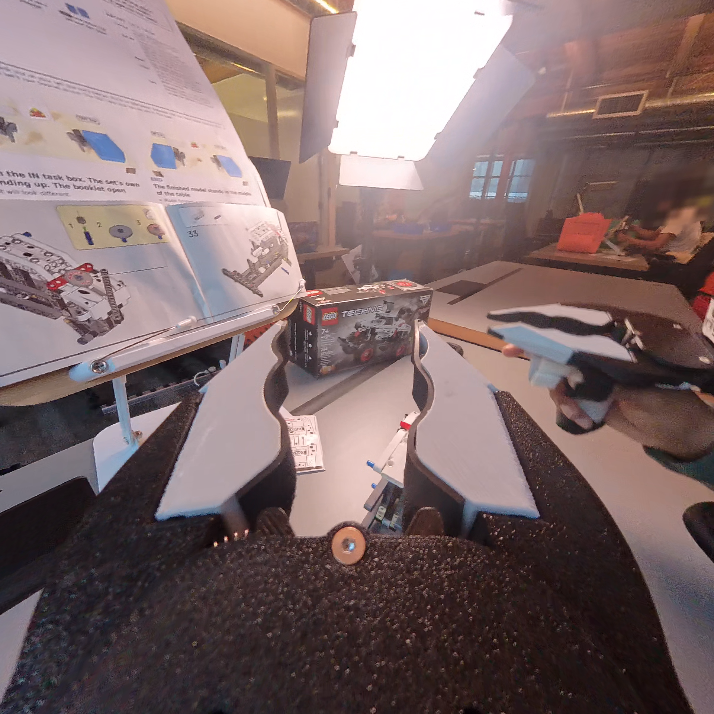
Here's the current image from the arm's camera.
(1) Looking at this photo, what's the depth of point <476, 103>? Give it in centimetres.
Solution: 48.8 centimetres
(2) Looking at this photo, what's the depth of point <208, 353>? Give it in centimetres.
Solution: 202.0 centimetres
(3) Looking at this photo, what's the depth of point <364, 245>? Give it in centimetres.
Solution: 72.6 centimetres
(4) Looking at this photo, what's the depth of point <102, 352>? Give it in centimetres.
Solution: 25.3 centimetres
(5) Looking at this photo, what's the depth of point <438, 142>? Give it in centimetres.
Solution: 58.8 centimetres
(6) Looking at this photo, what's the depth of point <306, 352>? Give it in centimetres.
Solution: 54.3 centimetres
